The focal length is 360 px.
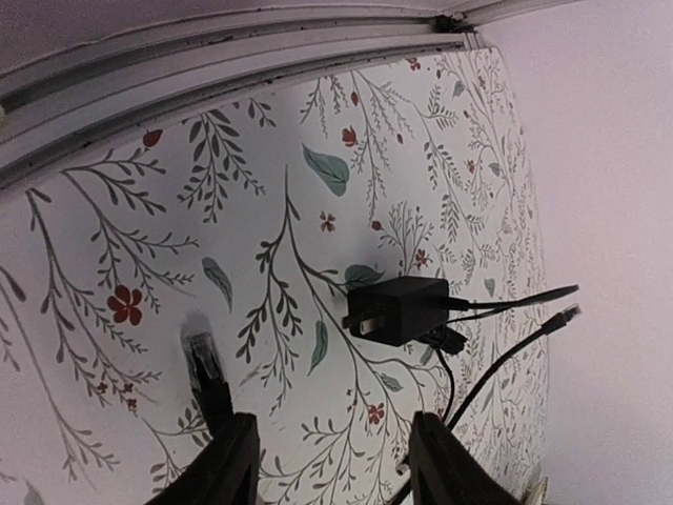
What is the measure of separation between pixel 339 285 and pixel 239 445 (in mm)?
113

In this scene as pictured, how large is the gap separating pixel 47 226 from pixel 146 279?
0.135 feet

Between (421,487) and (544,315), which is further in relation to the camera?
(544,315)

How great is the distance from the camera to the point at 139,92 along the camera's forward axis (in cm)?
11.8

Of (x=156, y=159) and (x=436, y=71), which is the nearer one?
(x=156, y=159)

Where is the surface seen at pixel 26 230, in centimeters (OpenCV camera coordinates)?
(-10.0, -0.5, 8.8)

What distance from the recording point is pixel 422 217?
0.781ft

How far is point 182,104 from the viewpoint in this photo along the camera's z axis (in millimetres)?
130

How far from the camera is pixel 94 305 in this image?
0.10m

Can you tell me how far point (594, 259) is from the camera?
1.388 feet

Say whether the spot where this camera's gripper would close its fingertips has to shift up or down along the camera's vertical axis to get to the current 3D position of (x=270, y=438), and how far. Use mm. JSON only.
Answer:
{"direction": "down", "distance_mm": 40}

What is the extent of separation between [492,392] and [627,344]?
309 mm

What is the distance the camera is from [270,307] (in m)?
0.16

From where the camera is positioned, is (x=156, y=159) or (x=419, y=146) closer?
(x=156, y=159)

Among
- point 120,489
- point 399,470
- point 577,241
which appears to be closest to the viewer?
point 120,489

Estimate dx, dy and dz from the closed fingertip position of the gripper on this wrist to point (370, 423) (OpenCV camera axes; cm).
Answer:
(2.3, 5.8, 11.2)

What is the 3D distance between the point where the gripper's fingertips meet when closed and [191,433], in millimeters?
73

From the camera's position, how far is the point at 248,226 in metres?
0.15

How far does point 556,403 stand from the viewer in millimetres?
585

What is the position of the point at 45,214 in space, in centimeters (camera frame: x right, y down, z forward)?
(-9.5, -1.1, 9.2)

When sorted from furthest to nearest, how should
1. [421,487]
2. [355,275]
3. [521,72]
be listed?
[521,72] > [355,275] > [421,487]

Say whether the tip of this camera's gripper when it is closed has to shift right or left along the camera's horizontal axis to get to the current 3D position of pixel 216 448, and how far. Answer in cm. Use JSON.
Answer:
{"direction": "left", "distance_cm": 2.8}

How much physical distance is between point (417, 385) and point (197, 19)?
266 mm

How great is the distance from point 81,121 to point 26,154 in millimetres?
24

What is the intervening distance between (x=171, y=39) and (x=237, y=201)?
83 mm

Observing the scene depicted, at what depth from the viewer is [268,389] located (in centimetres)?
15.5

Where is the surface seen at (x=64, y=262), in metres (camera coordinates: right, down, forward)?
(-0.090, 0.005, 0.097)
